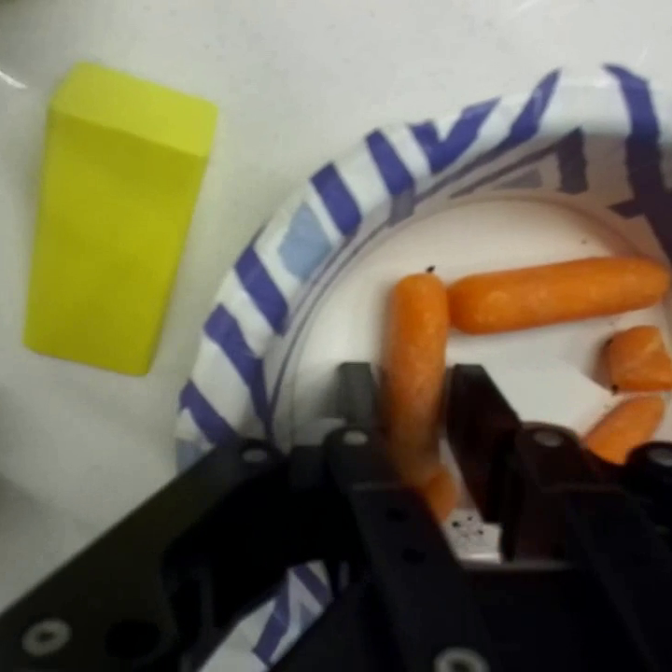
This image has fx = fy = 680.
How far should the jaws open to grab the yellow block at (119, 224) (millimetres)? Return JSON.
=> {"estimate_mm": 30}
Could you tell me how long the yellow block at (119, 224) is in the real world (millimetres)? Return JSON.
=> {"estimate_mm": 63}
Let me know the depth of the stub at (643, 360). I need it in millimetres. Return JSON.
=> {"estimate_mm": 166}
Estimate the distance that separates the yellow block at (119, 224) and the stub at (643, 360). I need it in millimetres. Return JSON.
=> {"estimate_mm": 126}
